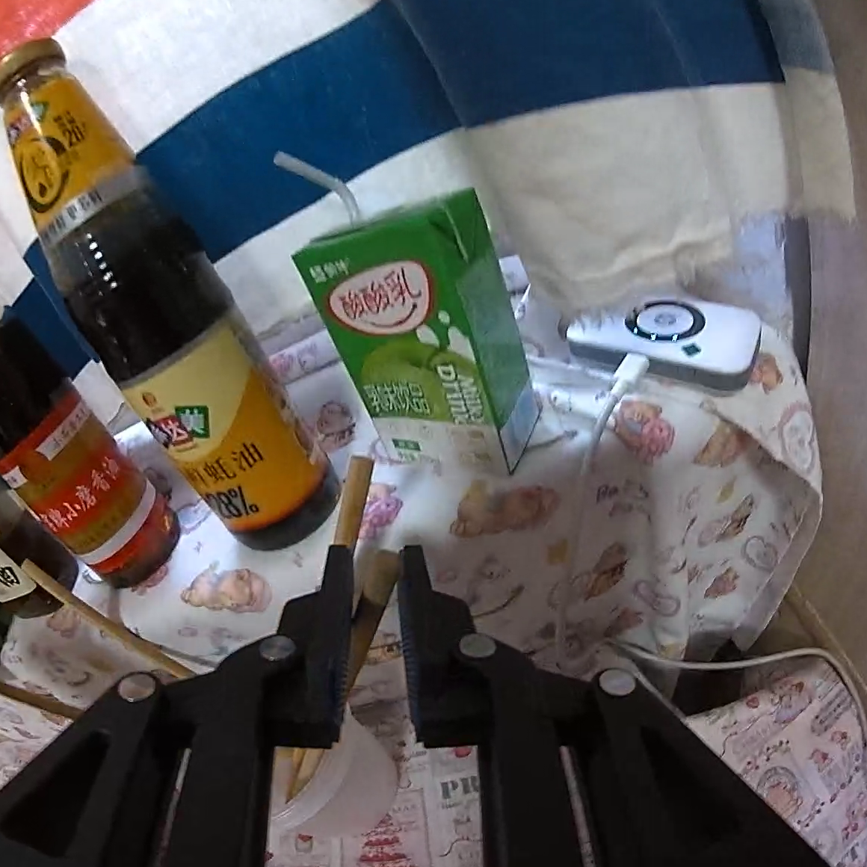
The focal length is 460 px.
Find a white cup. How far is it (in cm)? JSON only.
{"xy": [347, 794], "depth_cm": 16.7}
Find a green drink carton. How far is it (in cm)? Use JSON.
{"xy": [410, 295], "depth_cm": 14.9}
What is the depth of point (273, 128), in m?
0.149
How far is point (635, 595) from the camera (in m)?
0.236
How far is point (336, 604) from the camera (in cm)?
9.4
